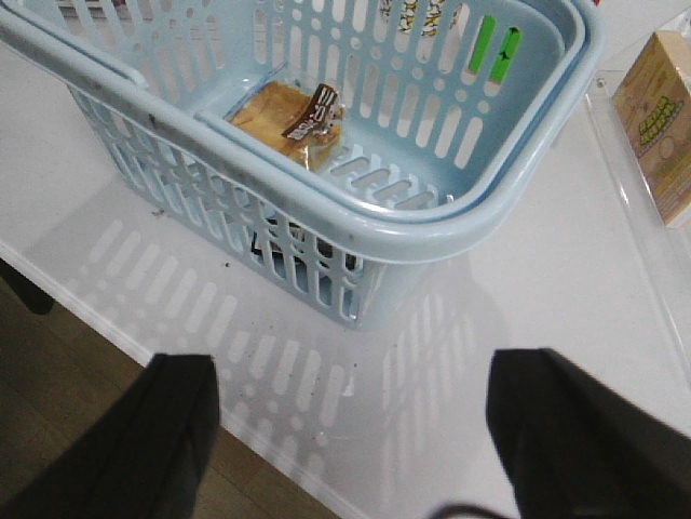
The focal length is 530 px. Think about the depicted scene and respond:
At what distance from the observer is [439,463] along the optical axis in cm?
35.1

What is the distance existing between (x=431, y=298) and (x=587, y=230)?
157 millimetres

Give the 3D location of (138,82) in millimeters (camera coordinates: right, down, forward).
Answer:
(-97, -78, 255)

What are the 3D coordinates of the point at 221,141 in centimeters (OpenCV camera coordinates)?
(-5.3, -4.7, 23.5)

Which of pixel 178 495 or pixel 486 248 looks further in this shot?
pixel 486 248

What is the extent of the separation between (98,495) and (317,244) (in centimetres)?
23.6

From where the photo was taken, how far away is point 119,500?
6.9 centimetres

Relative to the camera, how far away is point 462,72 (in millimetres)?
386

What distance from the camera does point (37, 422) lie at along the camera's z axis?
110.4 cm

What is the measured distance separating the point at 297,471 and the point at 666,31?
47.6 centimetres

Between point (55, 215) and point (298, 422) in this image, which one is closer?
point (298, 422)

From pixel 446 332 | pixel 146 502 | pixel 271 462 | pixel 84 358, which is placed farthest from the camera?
pixel 84 358

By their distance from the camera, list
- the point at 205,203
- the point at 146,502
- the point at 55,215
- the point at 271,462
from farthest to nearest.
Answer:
the point at 55,215 > the point at 205,203 > the point at 271,462 > the point at 146,502

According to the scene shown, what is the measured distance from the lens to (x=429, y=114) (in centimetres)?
43.9

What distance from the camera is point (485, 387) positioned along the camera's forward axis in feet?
1.244

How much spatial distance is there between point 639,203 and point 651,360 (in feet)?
0.484

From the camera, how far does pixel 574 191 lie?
18.88 inches

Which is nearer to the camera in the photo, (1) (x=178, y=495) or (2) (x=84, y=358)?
(1) (x=178, y=495)

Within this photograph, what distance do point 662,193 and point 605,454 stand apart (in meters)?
0.452

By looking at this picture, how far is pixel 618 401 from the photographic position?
0.272 ft

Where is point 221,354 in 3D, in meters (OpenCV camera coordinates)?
(-0.085, 0.076, 0.377)

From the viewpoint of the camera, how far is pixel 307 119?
1.379ft

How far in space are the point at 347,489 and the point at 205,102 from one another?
0.347 metres
